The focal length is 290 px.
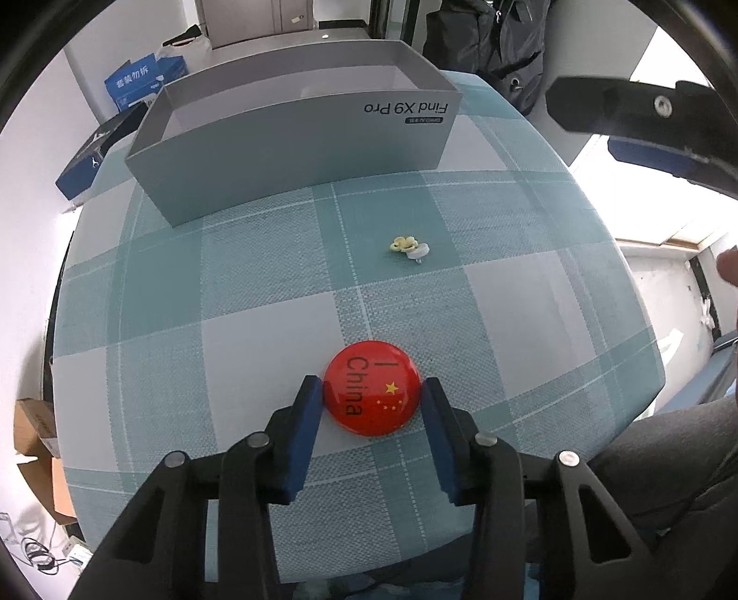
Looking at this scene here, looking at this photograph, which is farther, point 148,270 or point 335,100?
point 148,270

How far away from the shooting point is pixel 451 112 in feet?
0.440

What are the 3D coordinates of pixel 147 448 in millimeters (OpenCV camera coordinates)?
(-116, 75, 101)

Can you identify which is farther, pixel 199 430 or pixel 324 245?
pixel 324 245

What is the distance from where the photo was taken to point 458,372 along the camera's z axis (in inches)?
5.13

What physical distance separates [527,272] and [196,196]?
0.200 m

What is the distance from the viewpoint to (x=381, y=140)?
146 mm

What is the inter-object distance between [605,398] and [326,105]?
22.7cm

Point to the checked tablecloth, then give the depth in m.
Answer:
[258, 295], 0.138 m

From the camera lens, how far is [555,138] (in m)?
0.356

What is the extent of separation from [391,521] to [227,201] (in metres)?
0.193

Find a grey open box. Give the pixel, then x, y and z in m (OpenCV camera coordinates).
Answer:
(295,151), at (-0.039, -0.080, 0.137)

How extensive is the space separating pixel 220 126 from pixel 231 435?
0.145 metres

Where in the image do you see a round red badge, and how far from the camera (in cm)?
(372, 386), 11.5 cm

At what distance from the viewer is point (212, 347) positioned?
12.6 centimetres

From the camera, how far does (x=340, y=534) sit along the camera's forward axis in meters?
0.097

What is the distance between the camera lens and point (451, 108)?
0.432 feet

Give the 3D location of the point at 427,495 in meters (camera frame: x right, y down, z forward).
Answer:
(0.027, 0.088, 0.107)

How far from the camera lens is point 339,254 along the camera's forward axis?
0.491ft

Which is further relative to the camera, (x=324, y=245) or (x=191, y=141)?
(x=324, y=245)
